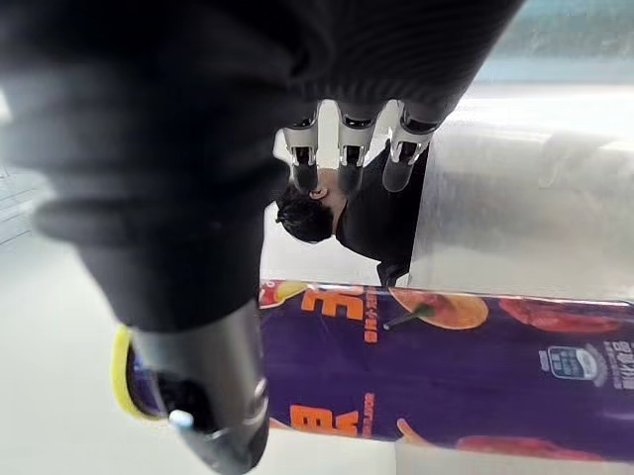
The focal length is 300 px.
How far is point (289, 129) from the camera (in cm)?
15.3
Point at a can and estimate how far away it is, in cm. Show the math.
Location: (446, 367)
Edges: (442, 447), (453, 294)
Size in the image = √((453 − 442)² + (447 − 294)²) = 153 px
True size ≈ 4.9 cm
Depth = focal length × true size ÷ size in the image = 300 × 4.9 ÷ 153 = 9.6 cm
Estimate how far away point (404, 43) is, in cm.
6.1
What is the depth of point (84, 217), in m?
0.049
